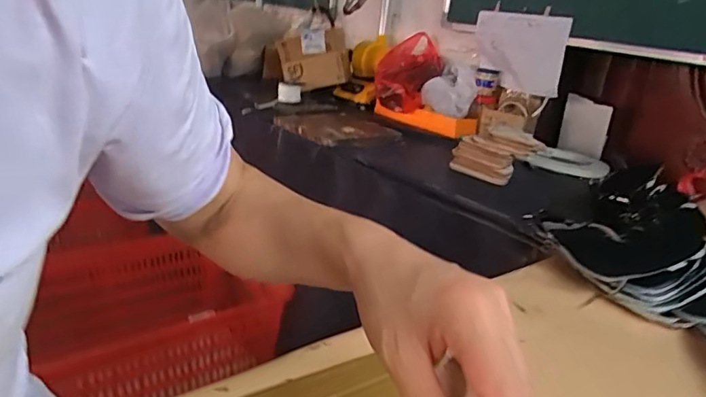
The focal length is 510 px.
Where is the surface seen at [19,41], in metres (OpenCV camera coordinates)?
(-0.125, -0.059, 0.192)

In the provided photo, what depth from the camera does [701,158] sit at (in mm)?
1315

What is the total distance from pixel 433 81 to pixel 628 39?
0.547m

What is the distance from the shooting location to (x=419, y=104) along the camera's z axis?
1548 millimetres

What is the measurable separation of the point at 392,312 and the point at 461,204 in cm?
68.0

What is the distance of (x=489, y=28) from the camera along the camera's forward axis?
1498 millimetres

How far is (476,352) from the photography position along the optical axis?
0.680ft

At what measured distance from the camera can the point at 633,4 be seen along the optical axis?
1.194 meters

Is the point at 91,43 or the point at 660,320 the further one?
the point at 660,320

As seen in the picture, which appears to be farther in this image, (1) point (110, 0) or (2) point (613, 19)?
(2) point (613, 19)

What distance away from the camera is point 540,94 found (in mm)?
1395

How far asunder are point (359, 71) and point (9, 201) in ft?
5.595

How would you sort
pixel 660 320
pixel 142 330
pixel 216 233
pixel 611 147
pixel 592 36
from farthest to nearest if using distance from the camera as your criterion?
pixel 142 330
pixel 611 147
pixel 592 36
pixel 660 320
pixel 216 233

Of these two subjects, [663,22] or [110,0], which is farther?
[663,22]

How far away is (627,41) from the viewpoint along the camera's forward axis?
1215 millimetres

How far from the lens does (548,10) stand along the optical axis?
135.4cm

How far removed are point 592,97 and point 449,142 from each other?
0.492 m

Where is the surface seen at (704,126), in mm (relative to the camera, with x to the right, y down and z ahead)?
(903, -184, 1317)

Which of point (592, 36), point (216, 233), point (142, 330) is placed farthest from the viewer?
point (142, 330)

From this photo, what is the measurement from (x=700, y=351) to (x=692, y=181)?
2.796 ft

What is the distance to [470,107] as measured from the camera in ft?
5.185

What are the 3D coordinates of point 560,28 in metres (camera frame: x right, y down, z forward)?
(0.540, -0.442, 1.333)

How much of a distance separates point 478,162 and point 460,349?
2.975 ft
